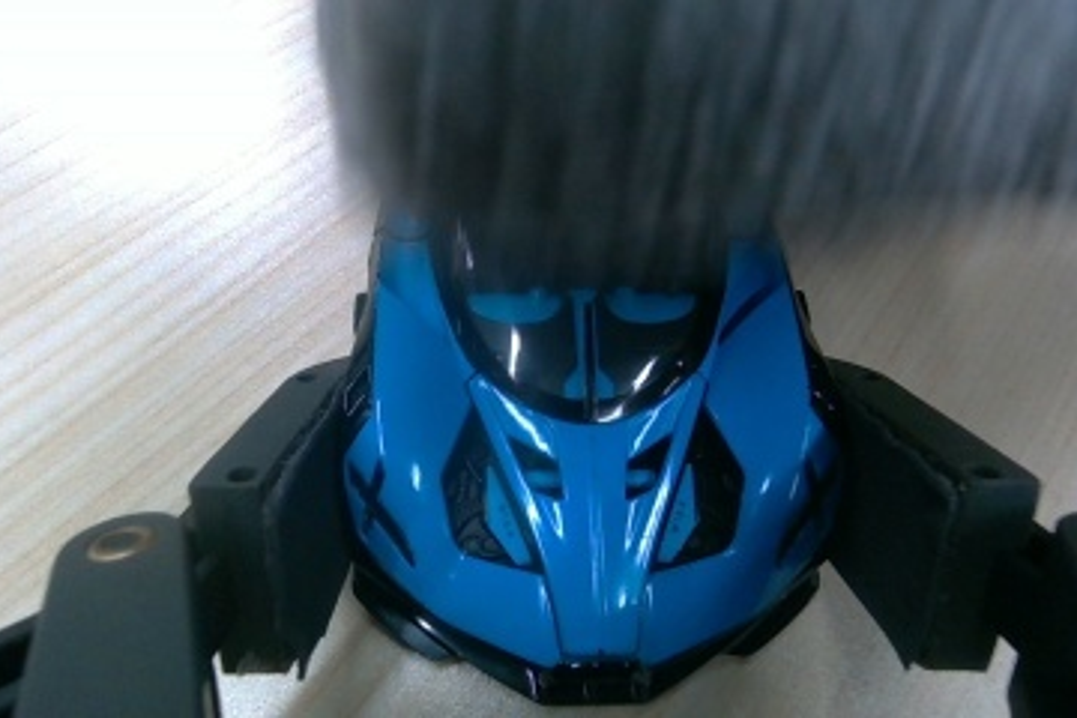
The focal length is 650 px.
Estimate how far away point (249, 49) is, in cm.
16.4
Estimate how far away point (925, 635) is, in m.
0.07
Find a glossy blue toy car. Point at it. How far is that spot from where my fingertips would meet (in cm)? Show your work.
Where the fingertips would meet: pixel (573, 402), depth ≈ 11.4 cm
Glossy blue toy car: pixel (593, 447), depth ≈ 7.7 cm
Forward = object depth - fingertip depth = 7.7 - 11.4 = -3.7 cm
Right of the fingertips ≈ -0.1 cm
Down from the fingertips ≈ 0.3 cm
Distance = √(forward² + right² + down²) = √((-3.7)² + (-0.1)² + 0.3²) = 3.7 cm
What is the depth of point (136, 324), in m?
0.12
